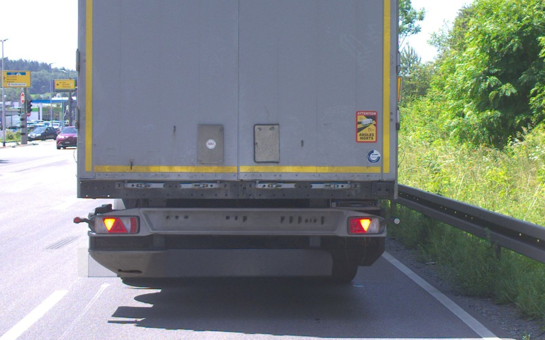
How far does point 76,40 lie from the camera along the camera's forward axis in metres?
9.91

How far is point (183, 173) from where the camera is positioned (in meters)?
10.1

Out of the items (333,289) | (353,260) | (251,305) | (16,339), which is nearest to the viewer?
(16,339)

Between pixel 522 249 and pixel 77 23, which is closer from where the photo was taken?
pixel 77 23

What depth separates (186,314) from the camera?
10.6 metres

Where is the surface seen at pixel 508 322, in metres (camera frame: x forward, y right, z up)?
(10.78, 1.99, -1.28)

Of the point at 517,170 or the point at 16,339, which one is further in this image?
the point at 517,170

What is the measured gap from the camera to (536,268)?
12.5m

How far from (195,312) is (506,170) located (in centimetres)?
1492

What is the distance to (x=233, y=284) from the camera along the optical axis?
42.5ft

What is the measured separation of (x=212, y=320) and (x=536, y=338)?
2.60 meters

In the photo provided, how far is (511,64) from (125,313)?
21922 millimetres

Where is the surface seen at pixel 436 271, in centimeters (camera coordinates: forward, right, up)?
(1474, 189, -116)

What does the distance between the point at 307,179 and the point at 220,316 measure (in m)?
1.42

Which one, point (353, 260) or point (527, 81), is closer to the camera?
point (353, 260)

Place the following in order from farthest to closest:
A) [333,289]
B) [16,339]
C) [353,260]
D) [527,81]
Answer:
1. [527,81]
2. [333,289]
3. [353,260]
4. [16,339]

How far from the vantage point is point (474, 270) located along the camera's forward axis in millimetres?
13197

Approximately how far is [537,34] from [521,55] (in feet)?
2.72

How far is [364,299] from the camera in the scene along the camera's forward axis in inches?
469

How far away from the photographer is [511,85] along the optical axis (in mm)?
30764

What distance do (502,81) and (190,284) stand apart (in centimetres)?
1925

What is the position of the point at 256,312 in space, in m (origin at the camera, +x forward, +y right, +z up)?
(10.90, -0.14, -1.21)

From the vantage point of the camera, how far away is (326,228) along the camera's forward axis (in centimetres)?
1032
